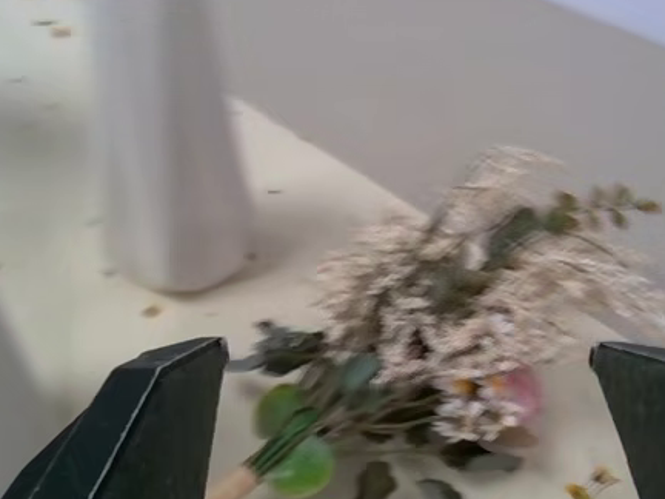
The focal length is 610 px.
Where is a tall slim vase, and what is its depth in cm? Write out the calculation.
Pixel: (179, 208)
Endpoints: (96, 128), (226, 112)
Apparent span = sqrt((226 - 96)^2 + (128 - 112)^2) = 131 px
Actual span: about 5.7 cm
Depth = focal length * actual span / apparent span = 610 * 5.7 / 131 = 26.5 cm
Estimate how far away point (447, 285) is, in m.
0.242
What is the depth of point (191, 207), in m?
0.290
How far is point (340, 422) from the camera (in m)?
0.233
